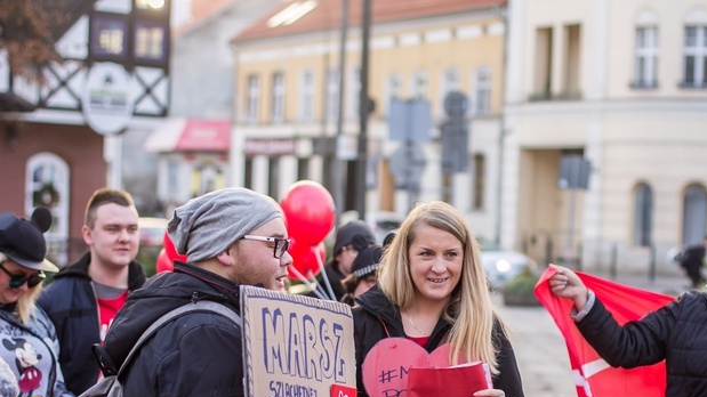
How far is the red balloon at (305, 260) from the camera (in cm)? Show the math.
Edge pixels: (322, 242), (291, 279)
True size ≈ 32.7 cm
Size in the image = sqrt((322 - 291)^2 + (279 - 242)^2) = 48 px
Focal length ≈ 1280 px
Depth = focal length * true size / size in the image = 1280 * 32.7 / 48 = 872.0 cm
